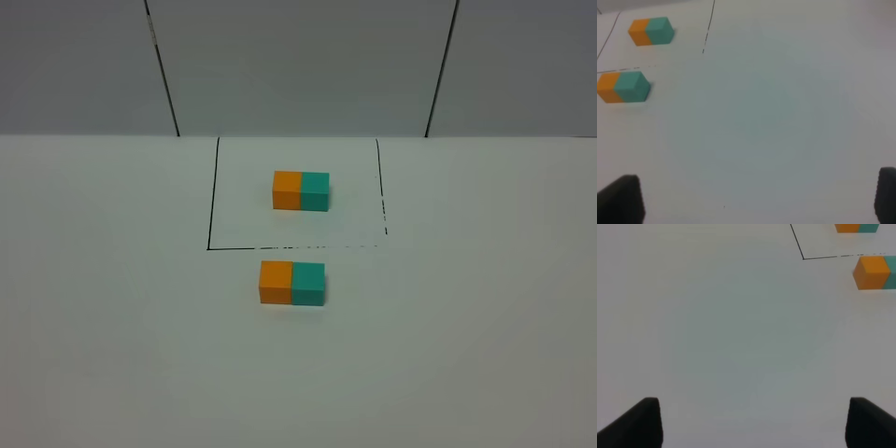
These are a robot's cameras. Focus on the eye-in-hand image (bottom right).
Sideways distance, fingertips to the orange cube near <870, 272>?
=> For the orange cube near <870, 272>: 7.7 inches to the right.
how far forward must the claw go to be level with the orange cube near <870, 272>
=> About 11.4 inches.
